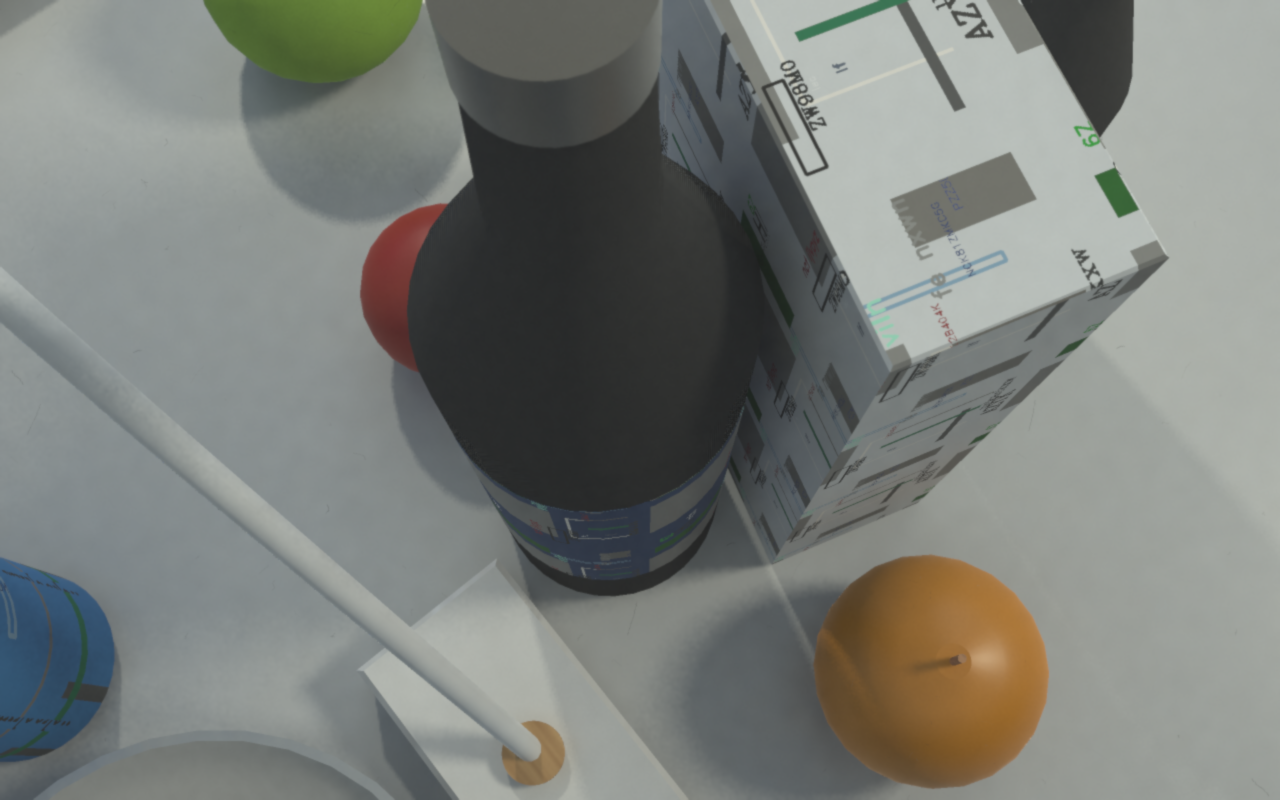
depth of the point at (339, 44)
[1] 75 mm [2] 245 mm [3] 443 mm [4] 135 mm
[3] 443 mm
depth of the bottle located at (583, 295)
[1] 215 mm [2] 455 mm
[1] 215 mm
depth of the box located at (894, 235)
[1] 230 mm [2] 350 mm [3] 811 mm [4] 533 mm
[1] 230 mm
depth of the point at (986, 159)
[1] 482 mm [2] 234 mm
[2] 234 mm
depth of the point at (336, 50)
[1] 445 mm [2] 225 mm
[1] 445 mm
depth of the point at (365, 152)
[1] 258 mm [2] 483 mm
[2] 483 mm
